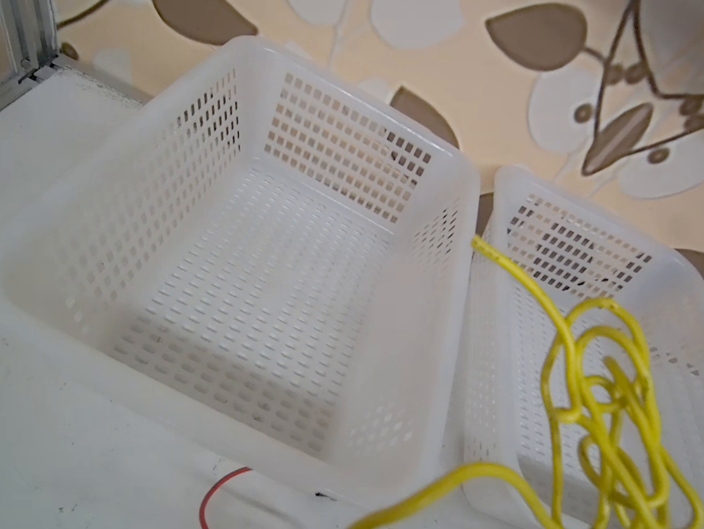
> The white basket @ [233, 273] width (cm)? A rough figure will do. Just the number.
26
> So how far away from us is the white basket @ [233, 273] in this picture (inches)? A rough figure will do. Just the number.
15
